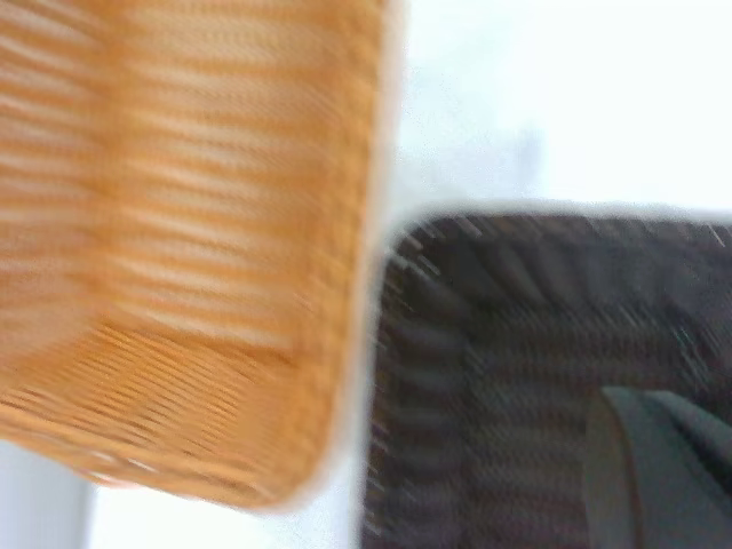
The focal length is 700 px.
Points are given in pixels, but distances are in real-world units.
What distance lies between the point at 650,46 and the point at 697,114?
0.163ft

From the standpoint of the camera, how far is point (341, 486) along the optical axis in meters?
0.46

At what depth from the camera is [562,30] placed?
1.406 feet

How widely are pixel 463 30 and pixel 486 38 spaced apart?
0.02m

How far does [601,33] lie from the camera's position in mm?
419

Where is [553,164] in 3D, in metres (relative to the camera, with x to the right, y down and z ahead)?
(0.108, -0.072, 0.423)

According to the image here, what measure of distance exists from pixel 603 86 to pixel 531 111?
43mm

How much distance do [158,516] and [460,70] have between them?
38.4 cm

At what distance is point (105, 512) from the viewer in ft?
1.79

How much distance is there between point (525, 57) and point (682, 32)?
0.09 metres

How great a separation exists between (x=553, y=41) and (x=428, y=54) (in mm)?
80

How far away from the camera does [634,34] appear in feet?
1.35

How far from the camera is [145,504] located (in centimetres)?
52.9

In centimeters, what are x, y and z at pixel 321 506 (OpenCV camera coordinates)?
(-3.4, 14.9, 46.8)

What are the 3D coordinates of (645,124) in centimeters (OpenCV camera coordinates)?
(15.5, -9.1, 40.3)

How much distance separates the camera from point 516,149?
43.4 cm

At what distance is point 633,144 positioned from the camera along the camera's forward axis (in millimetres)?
405

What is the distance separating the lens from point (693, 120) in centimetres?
39.2
